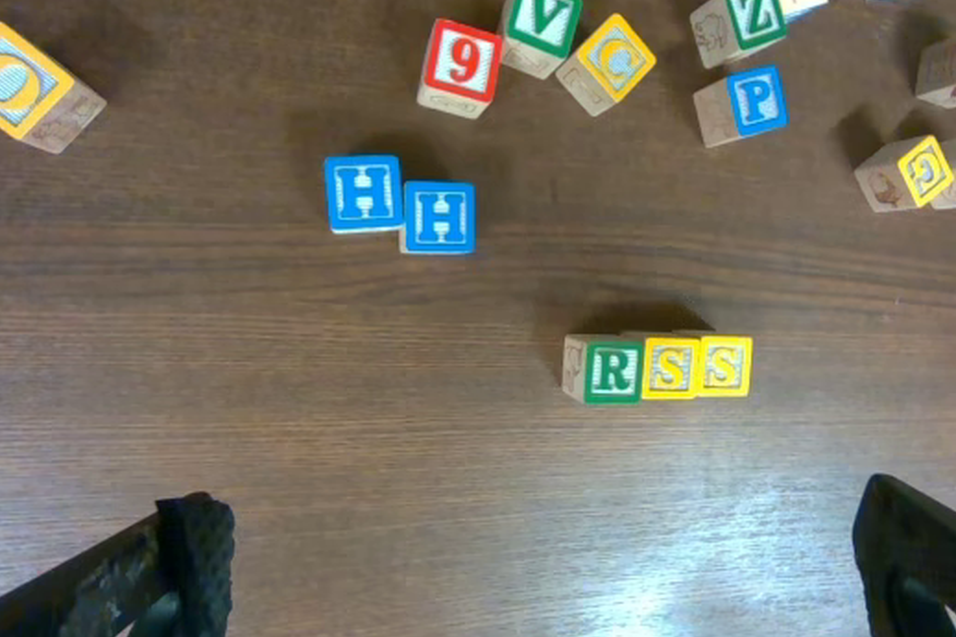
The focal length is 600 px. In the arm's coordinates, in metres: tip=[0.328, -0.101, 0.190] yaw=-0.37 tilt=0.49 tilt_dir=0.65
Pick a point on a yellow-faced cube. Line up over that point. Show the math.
Yellow-faced cube: pixel (13, 84)
Where the gripper would land: (409, 364)
Error right in the picture ≈ -0.145 m
Error up in the picture ≈ 0.110 m
Picture right, in the arm's axes = (cos(yaw), sin(yaw)) = (cos(-0.37), sin(-0.37)) = (0.932, -0.362)
Picture up, in the arm's axes = (-sin(yaw), cos(yaw)) = (0.362, 0.932)
Move = error right × picture right + error up × picture up = -0.145 × (0.932, -0.362) + 0.110 × (0.362, 0.932) = (-0.095, 0.155) m
Goal = tip + move = (0.328, -0.101) + (-0.095, 0.155) = (0.233, 0.054) m
Distance to move = √((-0.095)² + 0.155²) = 0.182 m
Lined up to begin with (within 0.02 m)? 0.182 ≥ 0.02, so no
